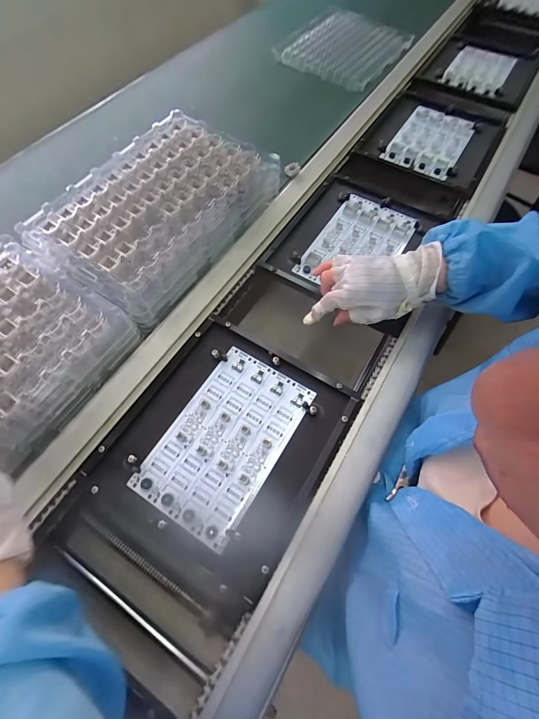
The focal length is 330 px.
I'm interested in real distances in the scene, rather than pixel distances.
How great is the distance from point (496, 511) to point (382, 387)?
7.88 inches

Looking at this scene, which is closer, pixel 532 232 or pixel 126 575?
pixel 532 232

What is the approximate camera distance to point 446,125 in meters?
0.709

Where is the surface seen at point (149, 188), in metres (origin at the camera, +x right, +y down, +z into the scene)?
(-0.176, -0.252, 0.491)

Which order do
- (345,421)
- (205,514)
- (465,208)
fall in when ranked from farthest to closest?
(465,208) → (345,421) → (205,514)

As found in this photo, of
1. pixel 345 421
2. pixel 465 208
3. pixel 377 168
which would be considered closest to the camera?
pixel 345 421

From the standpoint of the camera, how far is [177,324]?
0.462 m

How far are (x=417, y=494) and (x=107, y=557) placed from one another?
1.291 feet

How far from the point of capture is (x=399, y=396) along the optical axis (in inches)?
16.79

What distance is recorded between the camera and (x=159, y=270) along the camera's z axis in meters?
0.446

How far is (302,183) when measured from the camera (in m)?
0.614

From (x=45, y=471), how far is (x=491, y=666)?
424 millimetres

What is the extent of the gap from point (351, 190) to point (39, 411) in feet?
1.933

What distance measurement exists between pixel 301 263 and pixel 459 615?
44.7cm

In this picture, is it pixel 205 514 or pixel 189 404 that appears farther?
pixel 189 404

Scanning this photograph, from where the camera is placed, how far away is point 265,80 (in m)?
0.876

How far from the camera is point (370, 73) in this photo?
0.800 meters

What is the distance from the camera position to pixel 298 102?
947 millimetres

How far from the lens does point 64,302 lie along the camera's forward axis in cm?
42.0

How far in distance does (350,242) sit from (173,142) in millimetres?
331

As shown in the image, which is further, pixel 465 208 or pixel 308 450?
pixel 465 208

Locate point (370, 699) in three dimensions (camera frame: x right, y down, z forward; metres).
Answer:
(0.062, 0.211, 0.207)

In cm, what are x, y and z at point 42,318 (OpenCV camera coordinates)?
(-27.4, -5.0, 40.4)
